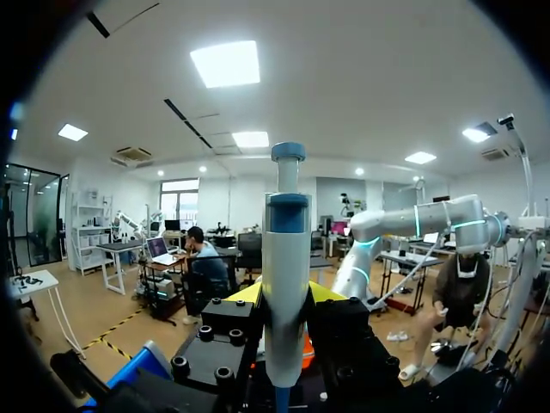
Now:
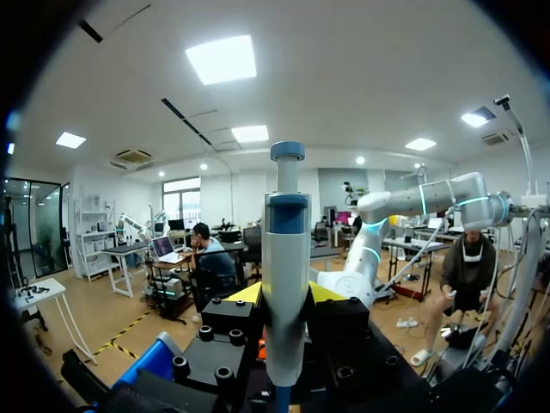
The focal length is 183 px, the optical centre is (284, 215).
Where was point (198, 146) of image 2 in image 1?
[198, 148]
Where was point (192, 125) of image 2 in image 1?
[194, 127]
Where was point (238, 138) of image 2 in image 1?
[238, 143]
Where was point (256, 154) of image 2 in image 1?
[255, 159]
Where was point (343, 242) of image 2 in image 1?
[338, 252]
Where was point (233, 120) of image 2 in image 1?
[234, 125]
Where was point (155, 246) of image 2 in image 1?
[149, 246]
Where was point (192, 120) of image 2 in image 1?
[194, 122]
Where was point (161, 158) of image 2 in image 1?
[161, 158]
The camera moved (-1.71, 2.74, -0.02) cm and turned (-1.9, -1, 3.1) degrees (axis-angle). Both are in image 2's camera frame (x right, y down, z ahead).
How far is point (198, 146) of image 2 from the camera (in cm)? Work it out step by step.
Match in image 1: (198, 148)
Lens distortion: too large to triangulate
Estimated depth: about 323.6 cm
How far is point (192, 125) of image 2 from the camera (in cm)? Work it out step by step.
Match in image 1: (194, 127)
Lens distortion: too large to triangulate
Estimated depth: about 232.0 cm
